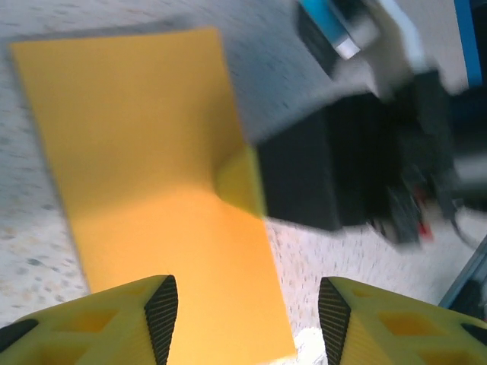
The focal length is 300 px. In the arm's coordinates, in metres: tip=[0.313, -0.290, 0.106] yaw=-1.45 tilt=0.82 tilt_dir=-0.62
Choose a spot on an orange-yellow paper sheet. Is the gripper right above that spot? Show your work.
Orange-yellow paper sheet: pixel (135, 114)
Spot straight below the gripper: (161, 257)
Offset right in the picture ≈ -0.017 m
Offset up in the picture ≈ 0.076 m
Picture right, in the arm's axes = (cos(yaw), sin(yaw)) = (cos(-1.45), sin(-1.45)) = (0.121, -0.993)
Picture up, in the arm's axes = (-sin(yaw), cos(yaw)) = (0.993, 0.121)
Move = offset right · picture right + offset up · picture up = -0.017 · (0.121, -0.993) + 0.076 · (0.993, 0.121) = (0.073, 0.026) m
Goal = tip + move = (0.313, -0.290) + (0.073, 0.026) = (0.386, -0.264) m
Length of the move = √(0.073² + 0.026²) = 0.077 m
Lined up (within 0.02 m)? 0.077 ≥ 0.02, so no
